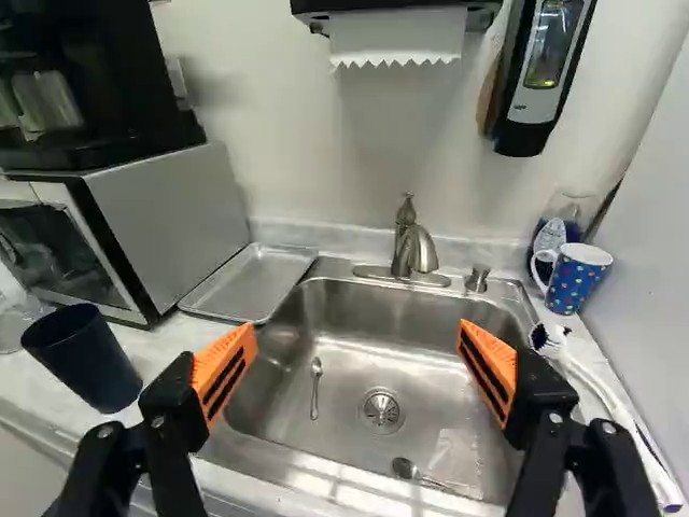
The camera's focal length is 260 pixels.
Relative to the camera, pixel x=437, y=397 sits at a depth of 62 cm.
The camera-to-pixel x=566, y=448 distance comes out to 9 cm.
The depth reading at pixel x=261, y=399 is 53 cm.
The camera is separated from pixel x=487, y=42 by 48 cm.
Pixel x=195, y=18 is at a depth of 56 cm.
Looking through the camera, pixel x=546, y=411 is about 11 cm away.
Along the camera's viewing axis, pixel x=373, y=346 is 73 cm out.
